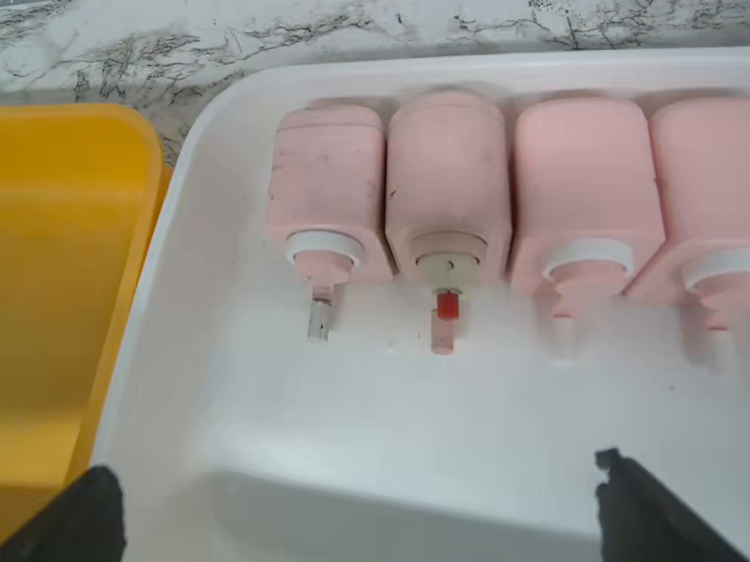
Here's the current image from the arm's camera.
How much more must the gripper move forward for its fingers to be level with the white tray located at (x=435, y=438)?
Only counting the approach direction, the white tray located at (x=435, y=438) is forward of the fingertip plane by 11.2 cm.
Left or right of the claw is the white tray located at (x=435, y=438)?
From the hand's current position, the white tray located at (x=435, y=438) is to the right.
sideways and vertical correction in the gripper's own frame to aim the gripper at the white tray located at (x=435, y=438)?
The alignment correction needed for the white tray located at (x=435, y=438) in gripper coordinates is 3.7 cm to the right and 11.4 cm down.
